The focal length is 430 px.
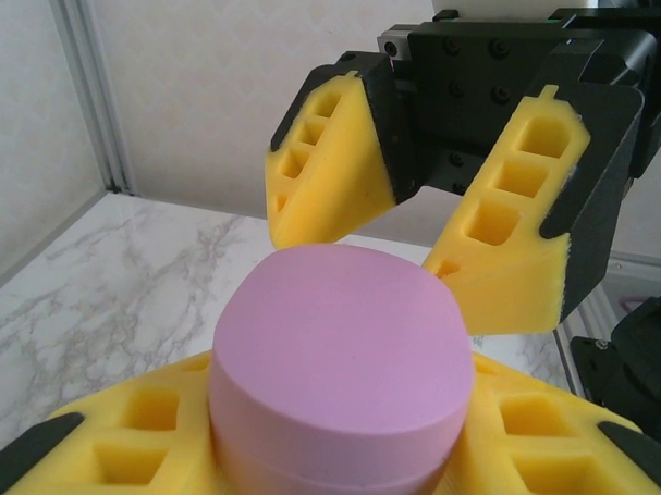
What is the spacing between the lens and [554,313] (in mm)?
100

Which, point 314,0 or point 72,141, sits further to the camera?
point 72,141

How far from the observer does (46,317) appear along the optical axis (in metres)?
0.504

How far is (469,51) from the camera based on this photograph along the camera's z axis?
129 mm

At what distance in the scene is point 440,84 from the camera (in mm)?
145

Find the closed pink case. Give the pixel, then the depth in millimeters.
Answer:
(343, 351), 54 millimeters

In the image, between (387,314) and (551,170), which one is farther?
(551,170)

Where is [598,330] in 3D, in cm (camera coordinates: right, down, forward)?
(35.6, 11.0, 55.6)

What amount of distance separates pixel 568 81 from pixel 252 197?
68.7 centimetres

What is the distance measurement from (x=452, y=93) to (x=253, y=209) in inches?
25.59

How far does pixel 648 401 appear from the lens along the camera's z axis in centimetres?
40.9

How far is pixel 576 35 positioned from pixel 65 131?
0.719m

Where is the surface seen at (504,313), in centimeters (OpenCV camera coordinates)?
(4.1, 1.6, 10.0)

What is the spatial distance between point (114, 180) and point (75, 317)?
32.6cm

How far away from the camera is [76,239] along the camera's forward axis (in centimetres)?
61.6

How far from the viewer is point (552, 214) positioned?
0.286 ft

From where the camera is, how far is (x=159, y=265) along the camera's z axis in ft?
1.924

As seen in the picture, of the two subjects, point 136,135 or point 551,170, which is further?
point 136,135
